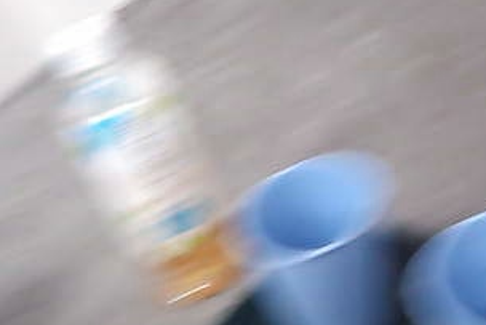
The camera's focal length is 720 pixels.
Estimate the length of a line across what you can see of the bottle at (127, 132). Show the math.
Actual size: about 20.8 cm
Edges: (82, 20), (195, 299)
Size in pixels = sqrt((195 - 82)^2 + (299 - 20)^2) = 301 px
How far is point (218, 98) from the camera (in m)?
0.732
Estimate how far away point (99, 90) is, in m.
0.415
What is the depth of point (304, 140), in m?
0.643
